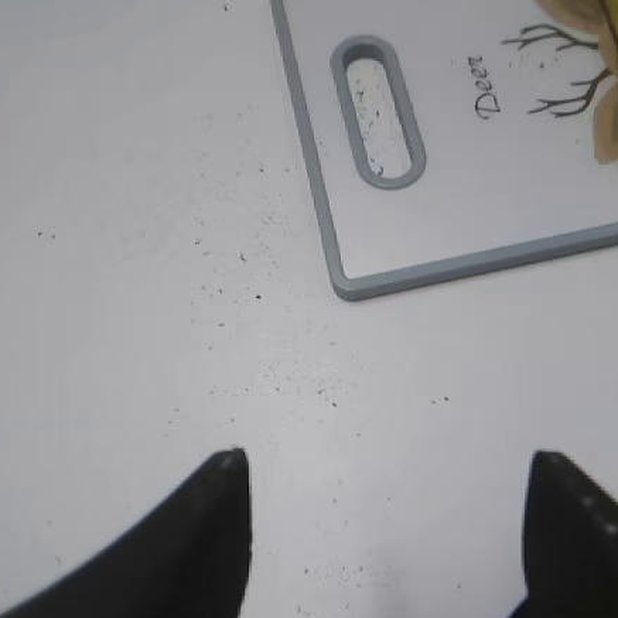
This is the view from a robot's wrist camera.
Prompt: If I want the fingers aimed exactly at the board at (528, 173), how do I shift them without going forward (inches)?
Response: 3.2 inches to the right / 0.5 inches up

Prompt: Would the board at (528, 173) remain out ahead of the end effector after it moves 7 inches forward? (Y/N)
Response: Y

